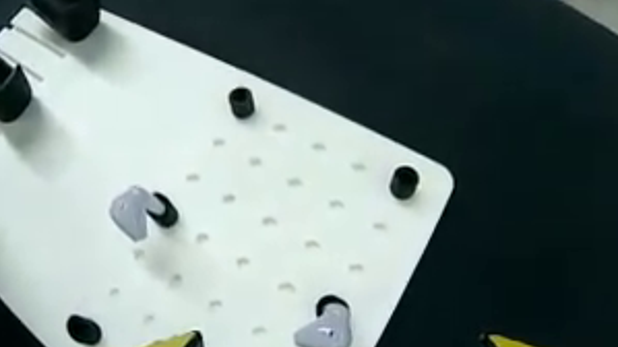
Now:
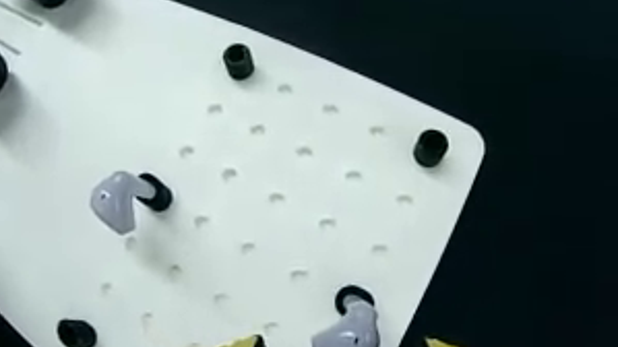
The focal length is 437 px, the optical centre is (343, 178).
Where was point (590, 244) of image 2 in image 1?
[550, 271]
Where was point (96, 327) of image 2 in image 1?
[101, 325]
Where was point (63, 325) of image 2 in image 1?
[72, 320]
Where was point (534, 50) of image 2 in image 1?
[504, 99]
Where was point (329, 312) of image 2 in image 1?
[310, 317]
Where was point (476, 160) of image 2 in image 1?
[445, 194]
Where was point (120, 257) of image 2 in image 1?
[129, 265]
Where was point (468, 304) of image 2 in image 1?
[435, 320]
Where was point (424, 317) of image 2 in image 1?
[395, 329]
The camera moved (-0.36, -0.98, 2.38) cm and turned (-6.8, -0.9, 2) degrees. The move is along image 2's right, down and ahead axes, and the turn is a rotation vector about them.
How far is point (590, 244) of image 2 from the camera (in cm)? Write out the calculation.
In image 1: (550, 271)
Lens distortion: too large to triangulate
Estimated depth ≈ 15.7 cm
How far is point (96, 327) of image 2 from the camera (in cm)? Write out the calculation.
In image 1: (101, 325)
Lens distortion: too large to triangulate
Estimated depth ≈ 13.4 cm
